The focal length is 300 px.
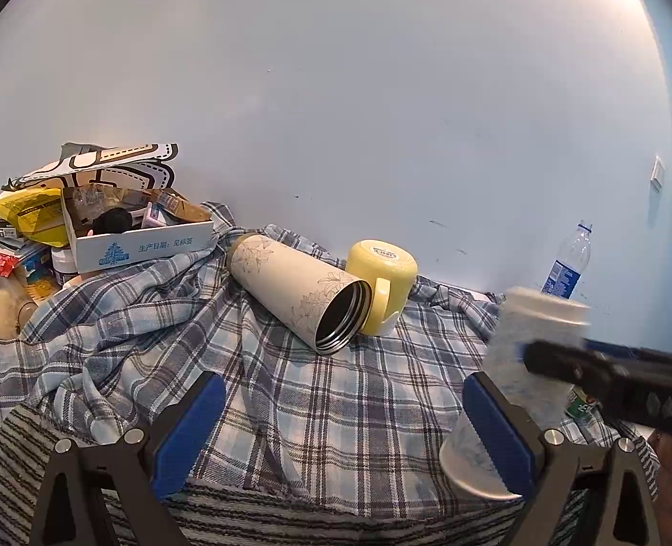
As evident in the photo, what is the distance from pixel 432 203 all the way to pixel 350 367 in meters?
0.351

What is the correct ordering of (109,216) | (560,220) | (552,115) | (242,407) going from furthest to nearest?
(560,220)
(552,115)
(109,216)
(242,407)

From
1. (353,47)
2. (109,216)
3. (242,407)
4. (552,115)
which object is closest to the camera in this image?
(242,407)

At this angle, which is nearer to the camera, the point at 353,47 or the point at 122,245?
the point at 122,245

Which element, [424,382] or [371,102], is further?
[371,102]

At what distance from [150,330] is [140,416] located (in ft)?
0.267

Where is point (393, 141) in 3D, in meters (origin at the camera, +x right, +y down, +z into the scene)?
(0.095, -0.222, 0.454)

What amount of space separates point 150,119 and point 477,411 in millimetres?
602

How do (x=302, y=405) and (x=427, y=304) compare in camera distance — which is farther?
(x=427, y=304)

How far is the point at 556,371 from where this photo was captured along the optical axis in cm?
11.4

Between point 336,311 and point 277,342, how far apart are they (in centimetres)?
7.2

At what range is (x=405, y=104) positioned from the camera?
1.399 feet

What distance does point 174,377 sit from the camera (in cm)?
19.7

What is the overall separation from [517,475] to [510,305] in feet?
0.371

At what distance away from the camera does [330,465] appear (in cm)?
17.3

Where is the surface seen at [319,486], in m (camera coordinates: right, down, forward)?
(-0.012, 0.141, 0.158)

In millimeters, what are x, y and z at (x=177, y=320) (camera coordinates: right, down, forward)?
(-148, 43, 244)

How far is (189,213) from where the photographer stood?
32.3cm

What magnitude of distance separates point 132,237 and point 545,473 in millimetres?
353

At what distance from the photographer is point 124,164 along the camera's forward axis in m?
0.268

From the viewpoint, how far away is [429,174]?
47.9cm

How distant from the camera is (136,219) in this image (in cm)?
30.3

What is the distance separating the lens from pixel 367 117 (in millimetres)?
436
